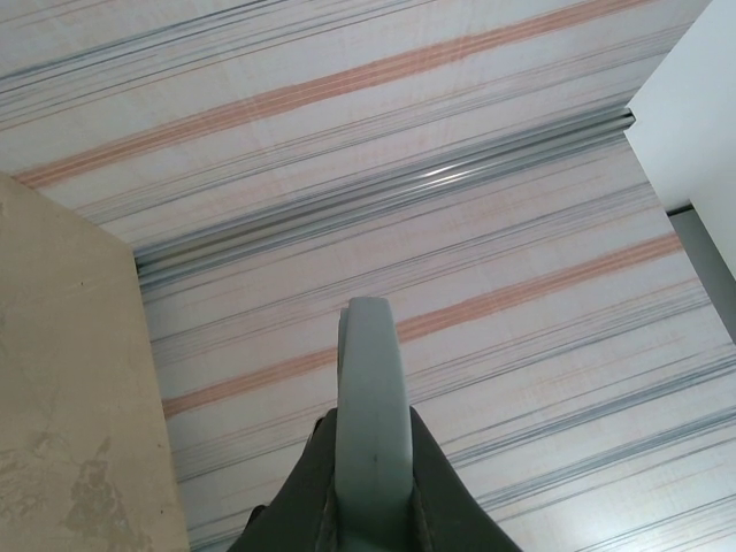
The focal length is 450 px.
Quick one: depth of the point at column 534, row 466? No need to be exact. 0.72 meters.
What's the range from the camera to the point at column 219, row 343? No need to be exact. 0.78 meters.
Give the depth of the point at column 508, row 236 relative to the camera. No need to be exact. 0.82 meters.
How far is the point at column 682, row 215 from me, looking through this camera? No need to be exact. 2.24 meters.
